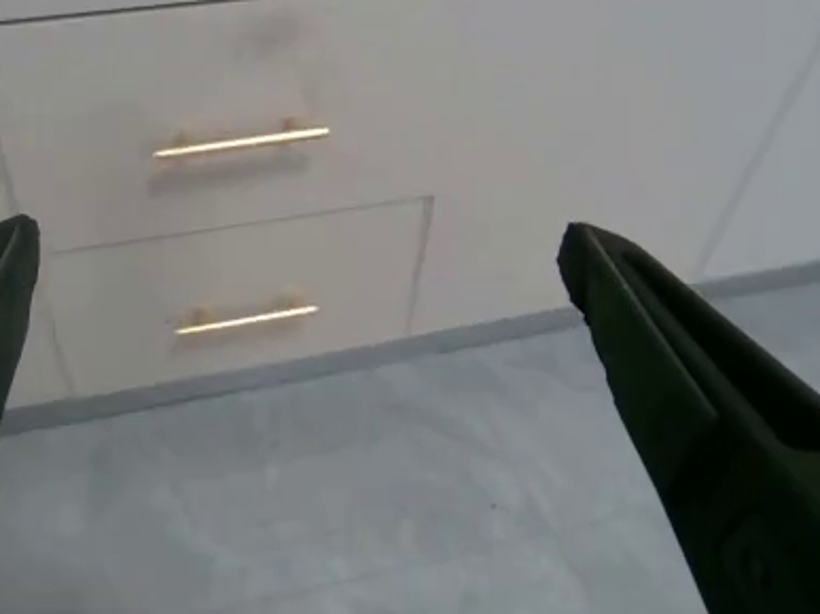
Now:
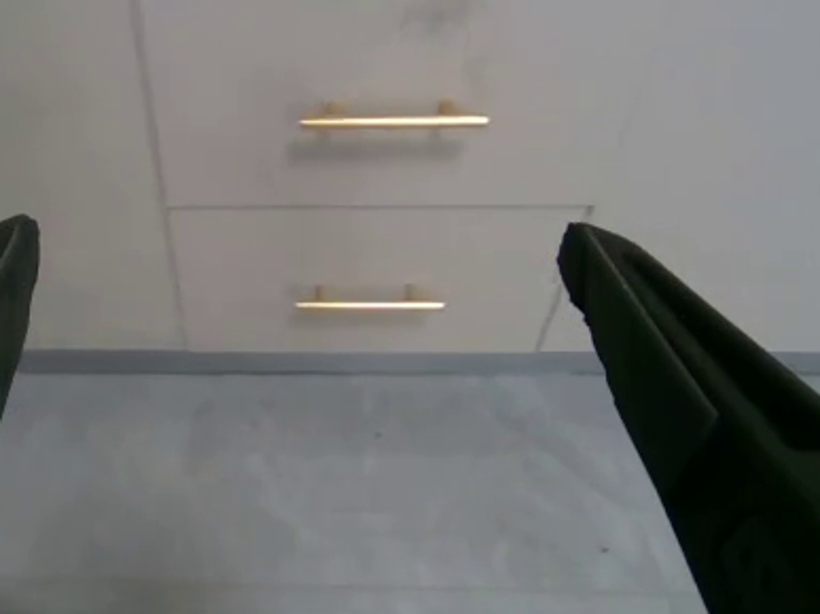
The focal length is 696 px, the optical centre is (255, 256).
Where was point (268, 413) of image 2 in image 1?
[165, 445]
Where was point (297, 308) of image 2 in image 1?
[178, 334]
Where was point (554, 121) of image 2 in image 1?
[385, 125]
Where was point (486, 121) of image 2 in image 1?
[326, 132]
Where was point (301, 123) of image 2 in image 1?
[157, 155]
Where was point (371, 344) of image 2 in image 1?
[255, 358]
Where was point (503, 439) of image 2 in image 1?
[389, 424]
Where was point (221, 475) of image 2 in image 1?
[129, 516]
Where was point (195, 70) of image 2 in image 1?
[43, 116]
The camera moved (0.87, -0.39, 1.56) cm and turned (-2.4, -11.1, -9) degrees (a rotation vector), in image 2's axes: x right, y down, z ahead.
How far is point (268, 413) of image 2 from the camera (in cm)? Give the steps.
In image 1: (165, 445)
Lens distortion: small
With the camera's turn undone = (165, 445) rotated by (2.4, 11.1, 9) degrees = (274, 407)
Disparity in x = 274 - 268 = 6 px, too small to triangulate
Depth: about 83.1 cm
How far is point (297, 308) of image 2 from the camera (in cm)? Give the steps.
In image 1: (178, 334)
Lens distortion: small
With the camera's turn undone = (178, 334) rotated by (2.4, 11.1, 9) degrees = (304, 302)
Disparity in x = 304 - 297 = 7 px, too small to triangulate
Depth: about 77.4 cm
